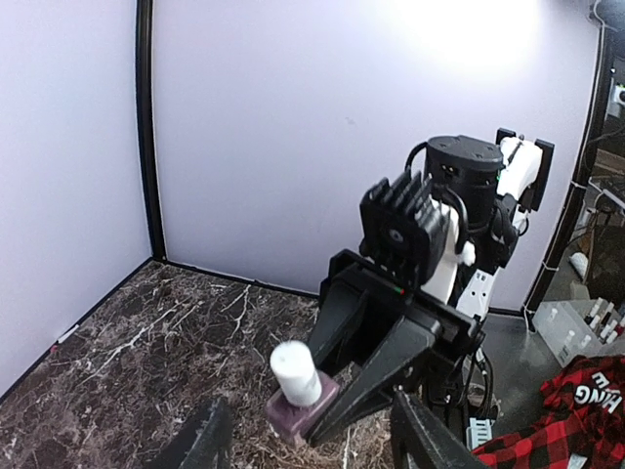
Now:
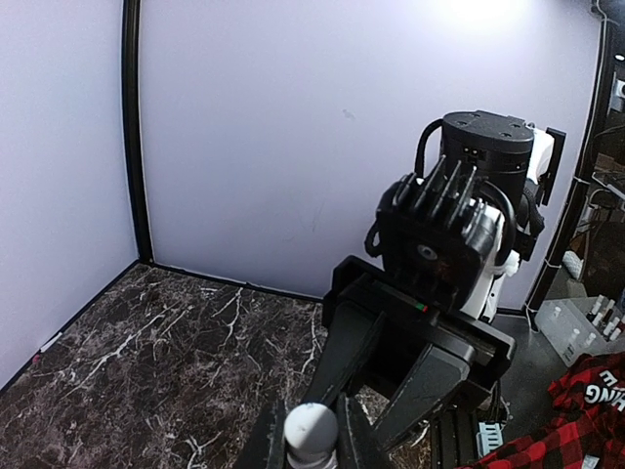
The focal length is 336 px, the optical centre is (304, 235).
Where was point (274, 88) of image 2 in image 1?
[281, 96]
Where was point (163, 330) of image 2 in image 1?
[174, 324]
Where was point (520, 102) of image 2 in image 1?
[517, 108]
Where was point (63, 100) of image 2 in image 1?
[81, 107]
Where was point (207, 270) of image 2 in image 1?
[217, 267]
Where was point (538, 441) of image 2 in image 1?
[525, 437]
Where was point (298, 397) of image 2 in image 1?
hidden
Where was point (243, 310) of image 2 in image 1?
[250, 305]
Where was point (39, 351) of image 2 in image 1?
[57, 342]
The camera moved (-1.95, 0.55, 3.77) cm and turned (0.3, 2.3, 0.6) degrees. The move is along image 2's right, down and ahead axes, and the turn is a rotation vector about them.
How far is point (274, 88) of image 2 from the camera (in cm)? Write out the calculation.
In image 1: (281, 96)
Lens distortion: too large to triangulate
Depth ≈ 61.7 cm
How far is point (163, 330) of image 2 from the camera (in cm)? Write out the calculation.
In image 1: (174, 324)
Lens distortion: too large to triangulate
Depth ≈ 59.7 cm
